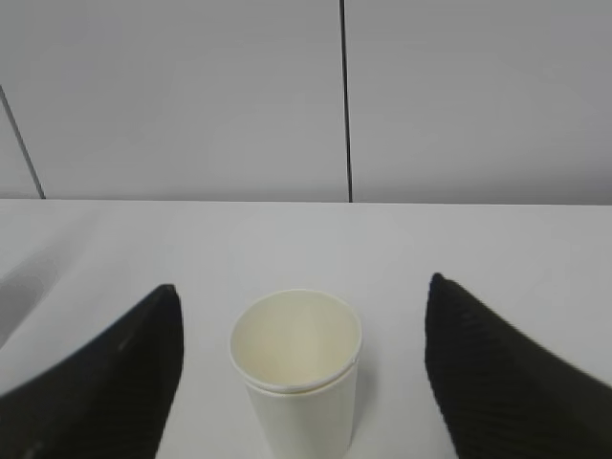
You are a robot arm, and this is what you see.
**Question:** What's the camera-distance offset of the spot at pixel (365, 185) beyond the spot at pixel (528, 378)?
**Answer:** about 0.467 meters

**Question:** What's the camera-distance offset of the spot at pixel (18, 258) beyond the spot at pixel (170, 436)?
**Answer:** about 0.198 meters

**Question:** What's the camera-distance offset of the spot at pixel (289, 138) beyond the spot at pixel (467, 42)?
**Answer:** about 0.079 meters

